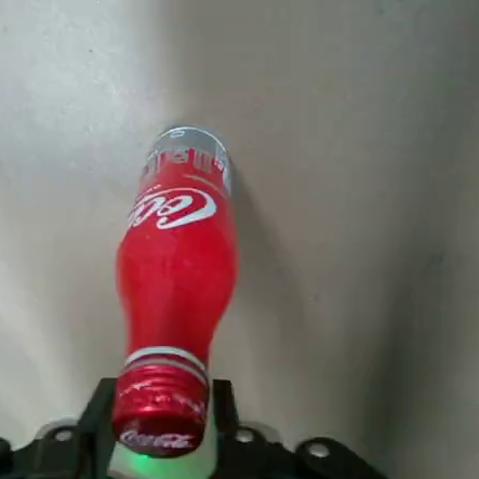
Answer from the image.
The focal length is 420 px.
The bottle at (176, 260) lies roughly 53mm from the fingertips.
